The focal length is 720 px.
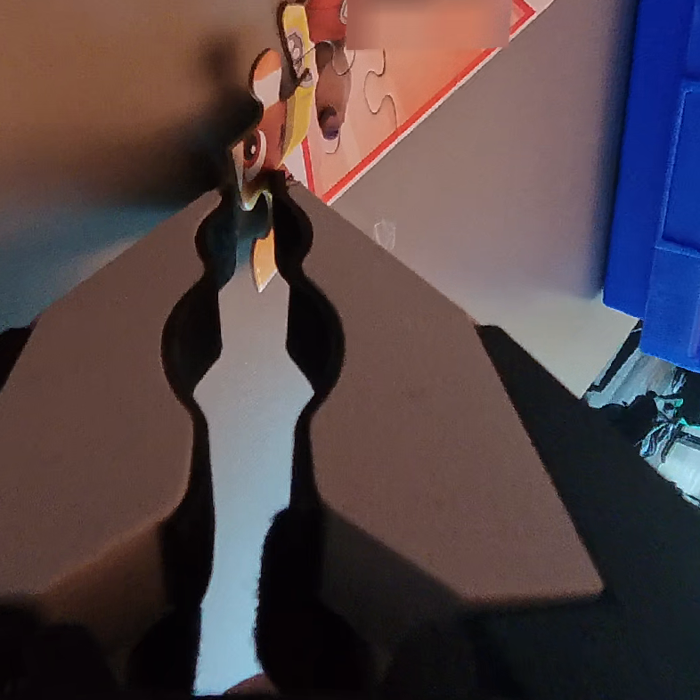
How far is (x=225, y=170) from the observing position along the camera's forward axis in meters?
0.15

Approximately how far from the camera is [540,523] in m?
0.08

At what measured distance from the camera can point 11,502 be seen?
0.07 m

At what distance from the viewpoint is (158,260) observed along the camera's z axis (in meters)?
0.10

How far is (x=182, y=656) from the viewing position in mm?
185

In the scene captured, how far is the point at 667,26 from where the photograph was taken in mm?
298

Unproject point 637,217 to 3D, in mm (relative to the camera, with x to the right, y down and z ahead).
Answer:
(132, -66, 354)

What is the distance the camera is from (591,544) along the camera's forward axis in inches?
2.94

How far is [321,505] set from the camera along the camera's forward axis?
74 millimetres

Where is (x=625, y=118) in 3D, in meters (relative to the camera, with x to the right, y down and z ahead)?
(0.123, -0.108, 0.336)

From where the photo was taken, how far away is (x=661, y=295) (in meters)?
0.36
